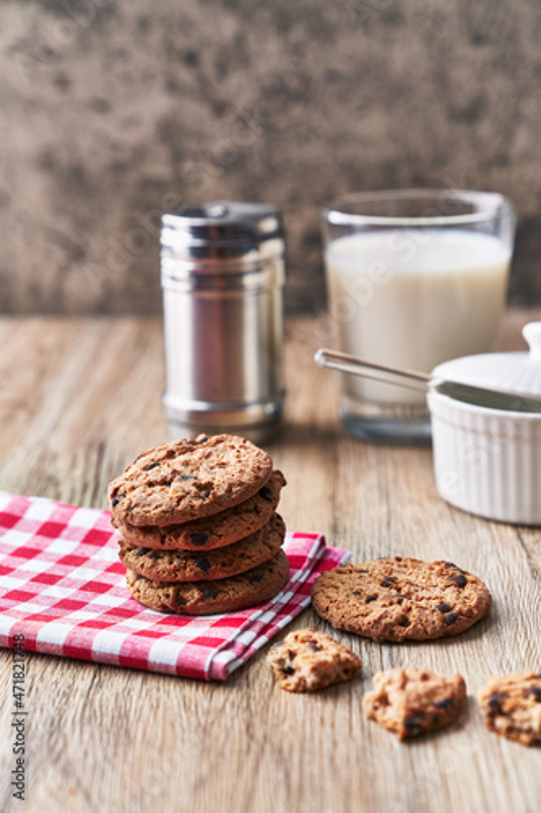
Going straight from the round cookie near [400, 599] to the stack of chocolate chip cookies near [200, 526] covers 2.7 inches.
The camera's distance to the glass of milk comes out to 25.0 inches.
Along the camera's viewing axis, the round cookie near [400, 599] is 19.6 inches out.
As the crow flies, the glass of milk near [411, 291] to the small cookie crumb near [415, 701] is 8.9 inches.
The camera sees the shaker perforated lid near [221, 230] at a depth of 24.6 inches.
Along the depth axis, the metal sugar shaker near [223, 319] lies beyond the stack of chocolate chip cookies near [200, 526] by 5.7 inches.
